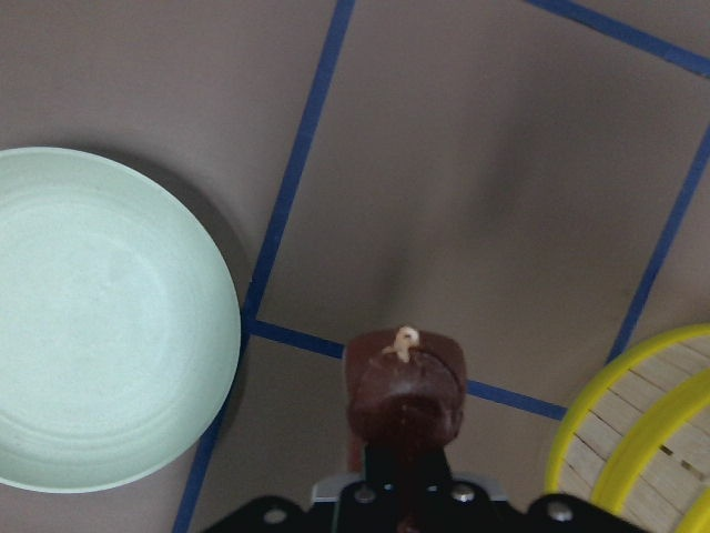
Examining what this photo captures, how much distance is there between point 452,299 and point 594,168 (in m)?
0.121

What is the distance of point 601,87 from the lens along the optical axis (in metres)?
0.314

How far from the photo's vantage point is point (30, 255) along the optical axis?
0.298 meters

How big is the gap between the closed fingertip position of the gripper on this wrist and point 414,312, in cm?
17.2

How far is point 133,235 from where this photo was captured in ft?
0.987

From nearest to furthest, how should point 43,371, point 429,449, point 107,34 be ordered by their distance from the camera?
point 429,449
point 107,34
point 43,371

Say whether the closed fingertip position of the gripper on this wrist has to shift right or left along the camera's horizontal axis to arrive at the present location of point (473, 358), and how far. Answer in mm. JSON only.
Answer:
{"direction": "right", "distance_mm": 63}

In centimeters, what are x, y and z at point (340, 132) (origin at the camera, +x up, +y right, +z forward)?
(7.9, -1.2, 30.5)

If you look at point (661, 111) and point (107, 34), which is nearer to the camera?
point (107, 34)

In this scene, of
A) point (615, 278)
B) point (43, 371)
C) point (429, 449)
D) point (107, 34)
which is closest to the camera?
point (429, 449)

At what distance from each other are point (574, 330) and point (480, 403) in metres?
0.079

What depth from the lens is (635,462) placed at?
0.285m

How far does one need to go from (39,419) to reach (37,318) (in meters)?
0.064

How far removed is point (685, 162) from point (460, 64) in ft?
0.522

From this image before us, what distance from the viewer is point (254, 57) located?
0.963 feet

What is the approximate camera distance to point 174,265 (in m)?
0.304

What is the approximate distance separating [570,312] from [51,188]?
0.326 m

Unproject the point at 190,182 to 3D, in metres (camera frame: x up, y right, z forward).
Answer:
(0.049, -0.100, 0.302)

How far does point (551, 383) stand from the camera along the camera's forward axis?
0.346 metres

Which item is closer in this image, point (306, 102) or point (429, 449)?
point (429, 449)

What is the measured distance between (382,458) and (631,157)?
27.9 centimetres

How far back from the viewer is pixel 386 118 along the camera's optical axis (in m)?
0.306

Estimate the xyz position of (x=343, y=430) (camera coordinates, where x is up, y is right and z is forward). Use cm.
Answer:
(-10.9, -1.1, 33.9)

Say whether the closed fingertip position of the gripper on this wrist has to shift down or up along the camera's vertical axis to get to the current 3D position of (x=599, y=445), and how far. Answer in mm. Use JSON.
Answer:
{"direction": "down", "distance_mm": 52}

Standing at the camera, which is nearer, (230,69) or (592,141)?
(230,69)

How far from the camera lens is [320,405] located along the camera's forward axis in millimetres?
334

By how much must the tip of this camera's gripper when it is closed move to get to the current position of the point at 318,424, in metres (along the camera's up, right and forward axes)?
(-0.046, -0.039, 0.176)
